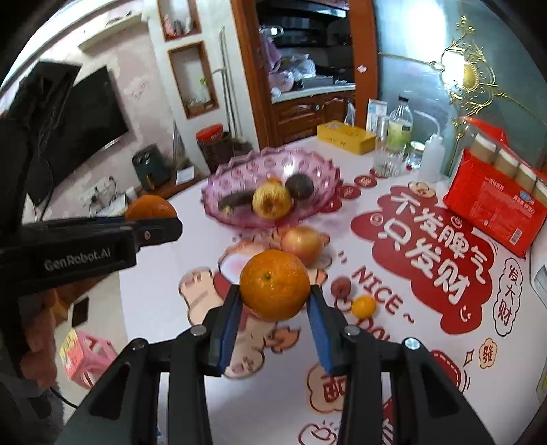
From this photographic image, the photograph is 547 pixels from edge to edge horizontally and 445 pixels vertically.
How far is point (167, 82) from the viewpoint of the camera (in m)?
1.062

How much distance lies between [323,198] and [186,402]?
1.219 ft

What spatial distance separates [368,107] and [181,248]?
0.693m

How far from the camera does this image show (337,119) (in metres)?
1.604

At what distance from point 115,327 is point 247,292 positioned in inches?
61.74

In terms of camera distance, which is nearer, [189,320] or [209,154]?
[189,320]

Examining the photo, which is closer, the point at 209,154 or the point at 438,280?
the point at 438,280

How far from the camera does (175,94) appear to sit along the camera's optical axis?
1157mm

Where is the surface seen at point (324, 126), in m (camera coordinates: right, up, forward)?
(0.167, 0.361, 0.613)

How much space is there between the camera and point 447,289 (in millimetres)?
252

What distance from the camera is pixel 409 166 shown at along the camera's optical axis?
1.571 feet

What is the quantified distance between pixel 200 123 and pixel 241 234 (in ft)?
4.660

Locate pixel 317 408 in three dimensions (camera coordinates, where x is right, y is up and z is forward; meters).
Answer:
(0.052, -0.210, 0.187)

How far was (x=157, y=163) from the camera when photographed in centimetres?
125.8

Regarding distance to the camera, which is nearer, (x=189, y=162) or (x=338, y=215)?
(x=338, y=215)

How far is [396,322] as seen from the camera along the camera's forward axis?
0.243 meters

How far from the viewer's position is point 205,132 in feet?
4.102

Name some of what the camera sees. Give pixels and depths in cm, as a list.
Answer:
- red apple (302,245): 29.5 cm
- small dark-red fruit (341,287): 27.1 cm
- little tangerine (363,306): 24.7 cm
